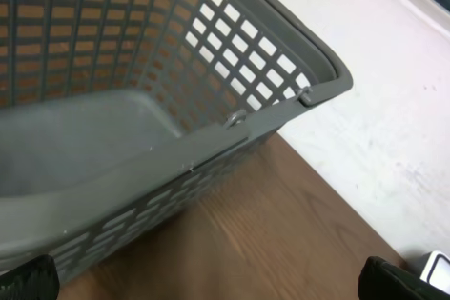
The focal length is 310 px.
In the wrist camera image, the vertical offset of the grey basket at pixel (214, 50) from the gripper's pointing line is 2 centimetres up.
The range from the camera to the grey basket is 44 centimetres.
